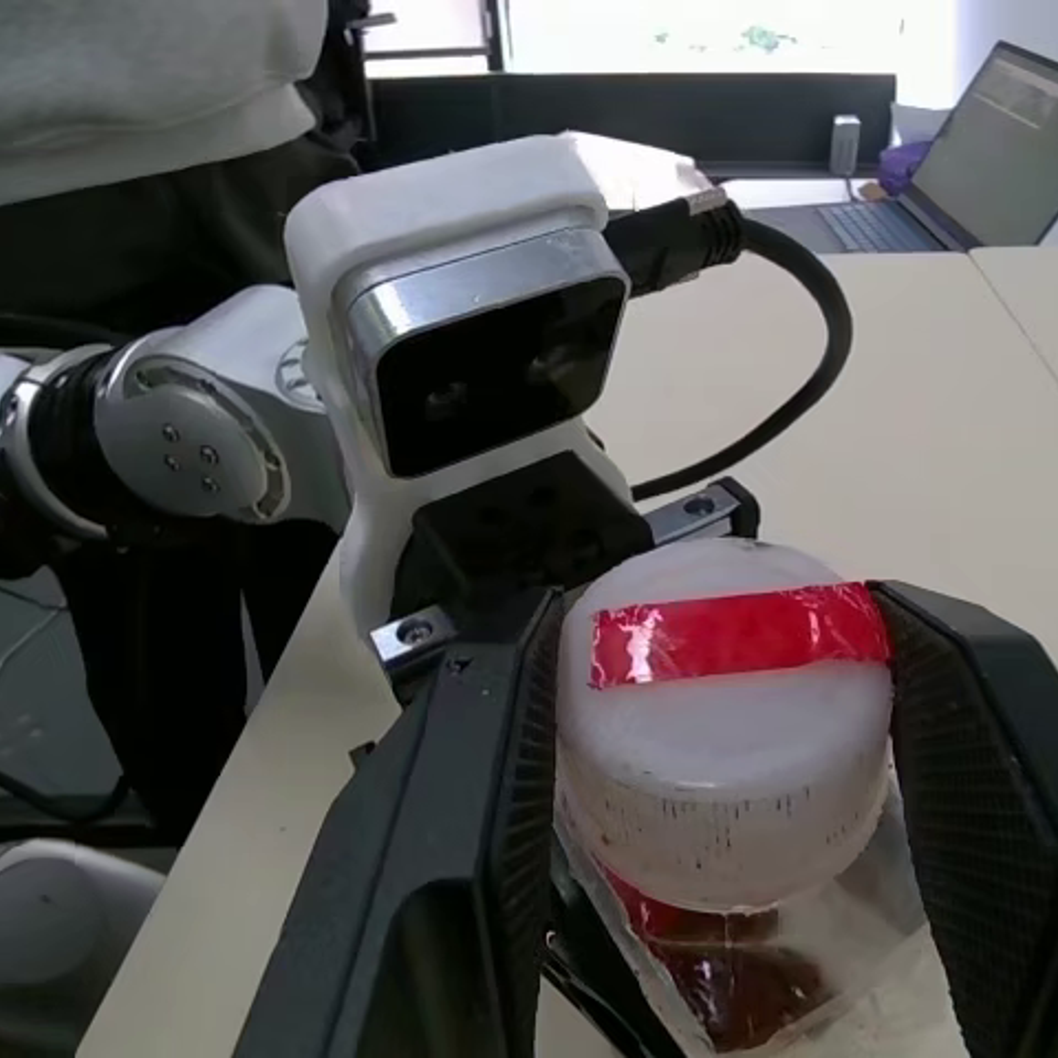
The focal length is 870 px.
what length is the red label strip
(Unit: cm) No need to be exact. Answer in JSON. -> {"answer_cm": 3}
